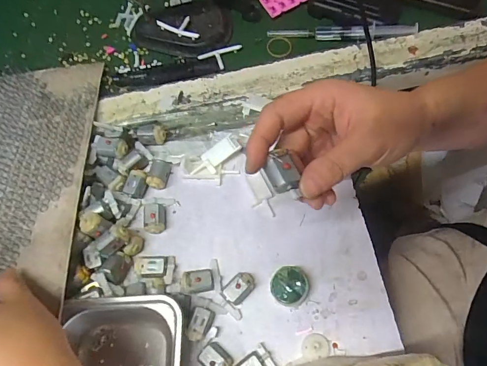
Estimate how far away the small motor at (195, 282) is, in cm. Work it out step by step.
Edge pixels: (181, 281), (213, 281)
Real size ≈ 3.0 cm
Apparent size = 213 - 181 = 32 px
Focal length ≈ 370 px
Depth = focal length × real size / apparent size = 370 × 3.0 / 32 = 34.7 cm
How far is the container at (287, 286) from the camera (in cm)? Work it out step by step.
Edge pixels: (289, 265), (289, 306)
Real size ≈ 3.7 cm
Apparent size = 306 - 265 = 41 px
Depth = focal length × real size / apparent size = 370 × 3.7 / 41 = 33.4 cm
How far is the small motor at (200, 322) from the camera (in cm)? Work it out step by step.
Edge pixels: (205, 308), (193, 341)
Real size ≈ 3.1 cm
Apparent size = √((205 - 193)² + (341 - 308)²) = 35 px
Depth = focal length × real size / apparent size = 370 × 3.1 / 35 = 32.8 cm
